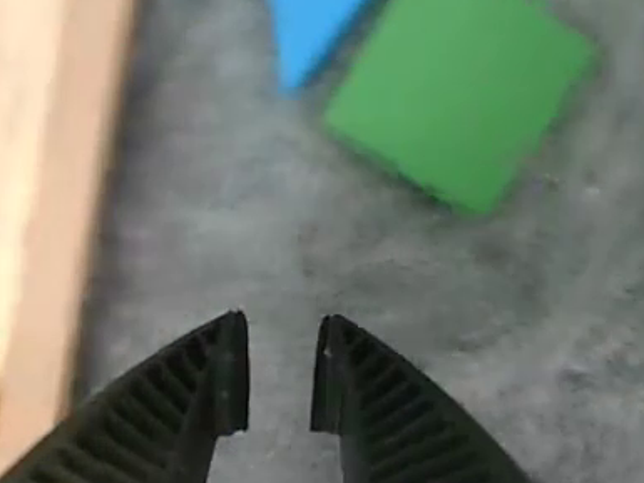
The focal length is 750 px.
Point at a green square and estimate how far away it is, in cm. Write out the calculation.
Location: (455, 86)
Edges: (374, 26), (539, 138)
Size in pixels = √((539 - 374)² + (138 - 26)²) = 199 px
Actual size ≈ 3.5 cm
Distance = focal length · actual size / size in pixels = 750 · 3.5 / 199 = 13.2 cm
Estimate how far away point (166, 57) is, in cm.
13.2
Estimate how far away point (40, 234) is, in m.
0.13
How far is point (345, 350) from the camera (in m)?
0.12
